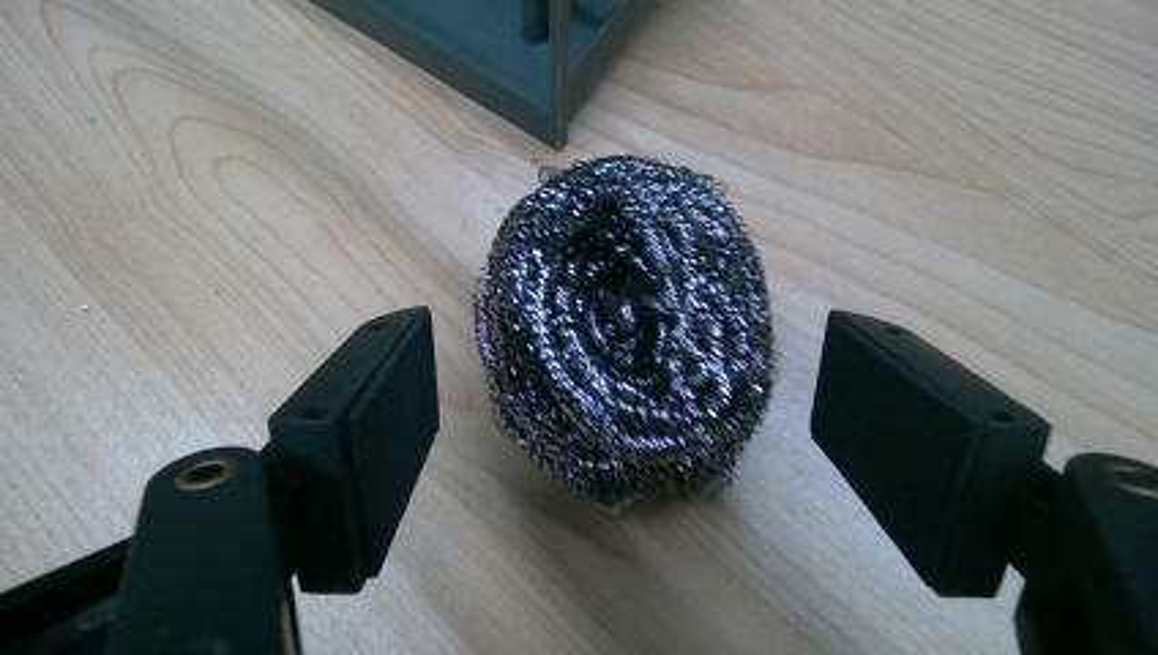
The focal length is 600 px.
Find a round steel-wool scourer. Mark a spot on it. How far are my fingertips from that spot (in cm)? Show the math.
Where the fingertips would meet: at (625, 361), depth: about 11.2 cm
Round steel-wool scourer: at (624, 320), depth: about 9.7 cm
Forward = object depth - fingertip depth = 9.7 - 11.2 = -1.5 cm
Right of the fingertips: about -0.1 cm
Down from the fingertips: about -0.8 cm
Distance = sqrt(forward^2 + right^2 + down^2) = sqrt((-1.5)^2 + (-0.1)^2 + (-0.8)^2) = 1.7 cm
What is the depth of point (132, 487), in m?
0.129
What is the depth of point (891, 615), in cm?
11.9
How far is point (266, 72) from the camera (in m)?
0.178
